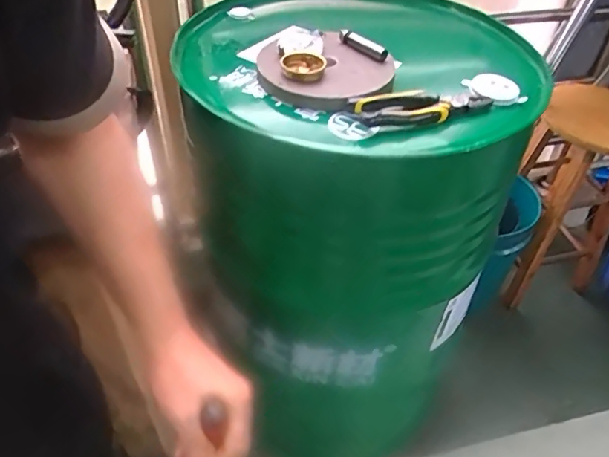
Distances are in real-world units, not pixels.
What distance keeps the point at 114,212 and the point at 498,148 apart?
460 mm

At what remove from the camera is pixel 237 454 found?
47.9cm

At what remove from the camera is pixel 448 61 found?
110.2 centimetres

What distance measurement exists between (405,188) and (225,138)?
0.269 metres

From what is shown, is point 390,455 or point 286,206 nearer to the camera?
point 286,206

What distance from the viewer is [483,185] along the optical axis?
695 mm

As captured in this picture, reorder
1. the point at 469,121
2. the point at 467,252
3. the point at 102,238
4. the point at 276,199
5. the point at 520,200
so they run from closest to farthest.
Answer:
the point at 102,238, the point at 469,121, the point at 276,199, the point at 467,252, the point at 520,200

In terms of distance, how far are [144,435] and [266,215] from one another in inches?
27.62

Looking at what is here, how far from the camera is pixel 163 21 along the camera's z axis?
45.50 inches

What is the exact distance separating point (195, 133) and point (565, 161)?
109.5 cm

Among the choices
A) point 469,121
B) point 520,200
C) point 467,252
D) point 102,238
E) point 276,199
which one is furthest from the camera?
point 520,200

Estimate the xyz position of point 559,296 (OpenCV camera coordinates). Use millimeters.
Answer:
(766, 205, 1555)

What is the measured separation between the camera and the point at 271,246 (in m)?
0.814

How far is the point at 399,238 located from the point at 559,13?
0.904m

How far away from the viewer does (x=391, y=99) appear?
0.700 metres

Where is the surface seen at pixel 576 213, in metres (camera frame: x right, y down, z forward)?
(0.915, -0.050, 1.736)

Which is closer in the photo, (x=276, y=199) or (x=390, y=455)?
(x=276, y=199)

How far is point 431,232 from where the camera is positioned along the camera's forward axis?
2.486 ft

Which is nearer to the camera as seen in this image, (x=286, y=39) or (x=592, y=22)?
(x=286, y=39)

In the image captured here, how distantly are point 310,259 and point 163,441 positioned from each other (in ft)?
2.246

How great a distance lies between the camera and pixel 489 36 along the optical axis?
3.113 feet

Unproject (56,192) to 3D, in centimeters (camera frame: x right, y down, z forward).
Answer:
(-19.9, -2.9, 43.8)

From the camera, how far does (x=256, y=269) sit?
32.99 inches
